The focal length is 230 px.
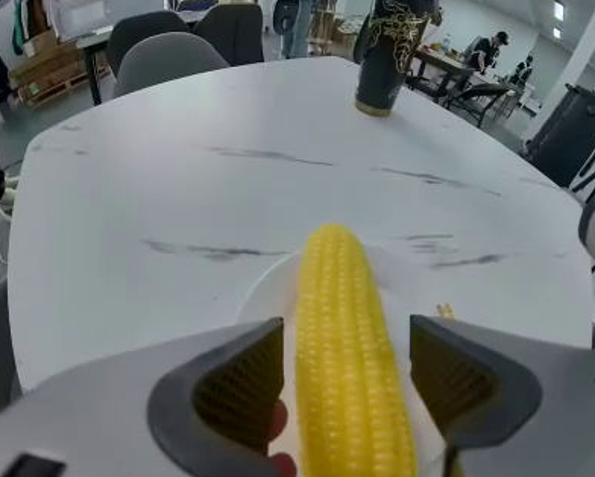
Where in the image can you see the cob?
(342, 318)

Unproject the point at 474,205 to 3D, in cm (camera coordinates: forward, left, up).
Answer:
(21.4, -20.4, 3.3)

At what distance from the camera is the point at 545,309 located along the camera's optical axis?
0.466 feet

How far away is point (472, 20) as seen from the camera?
9.204 ft

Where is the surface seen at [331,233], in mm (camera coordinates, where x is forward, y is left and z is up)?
(156, -23, 3)

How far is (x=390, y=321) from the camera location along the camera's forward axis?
14.6 cm

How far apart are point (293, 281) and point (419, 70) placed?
2.57m

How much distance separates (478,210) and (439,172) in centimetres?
7.0

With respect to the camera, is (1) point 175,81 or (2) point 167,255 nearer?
(2) point 167,255

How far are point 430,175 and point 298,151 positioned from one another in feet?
0.53

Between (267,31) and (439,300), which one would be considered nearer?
(439,300)

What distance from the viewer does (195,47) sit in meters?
0.51

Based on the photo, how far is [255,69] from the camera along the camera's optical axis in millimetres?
383

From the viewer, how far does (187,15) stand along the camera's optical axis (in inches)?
41.10

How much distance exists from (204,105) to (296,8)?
2610 millimetres

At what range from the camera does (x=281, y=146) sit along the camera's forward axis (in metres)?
0.25

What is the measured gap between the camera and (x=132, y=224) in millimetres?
180
